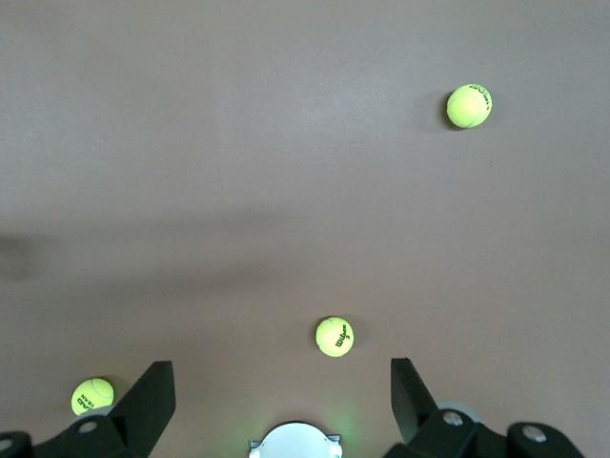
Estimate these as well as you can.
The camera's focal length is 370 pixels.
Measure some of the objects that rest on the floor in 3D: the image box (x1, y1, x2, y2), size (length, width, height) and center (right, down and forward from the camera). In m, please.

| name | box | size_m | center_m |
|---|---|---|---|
| yellow tennis ball | [447, 84, 493, 128] | [0.065, 0.057, 0.056] | [0.260, -0.196, 0.591] |
| yellow tennis ball | [315, 317, 354, 357] | [0.062, 0.059, 0.058] | [0.053, 0.190, 0.670] |

